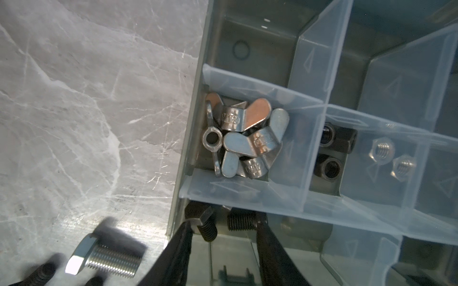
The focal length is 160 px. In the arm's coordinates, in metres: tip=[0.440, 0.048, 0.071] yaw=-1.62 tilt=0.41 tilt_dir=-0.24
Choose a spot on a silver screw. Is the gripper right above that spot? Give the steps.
Silver screw: pixel (93, 255)
Going straight down, the gripper lands at: (217, 192)
Offset right in the image ~ -0.100 m
Offset up in the image ~ -0.040 m
Image right, in the arm's axes = (cos(yaw), sin(yaw)) = (cos(-1.62), sin(-1.62)) = (-0.049, -0.999)
Image up, in the arm's axes = (-sin(yaw), cos(yaw)) = (0.999, -0.049)
Move = offset right * image right + offset up * image up = -0.100 * (-0.049, -0.999) + (-0.040) * (0.999, -0.049) = (-0.035, 0.102) m
Target = tip + move = (0.440, 0.048) + (-0.035, 0.102) = (0.405, 0.150) m
Length of the move = sqrt((-0.035)**2 + 0.102**2) = 0.108 m
Lined up (within 0.02 m)? 0.108 >= 0.02, so no
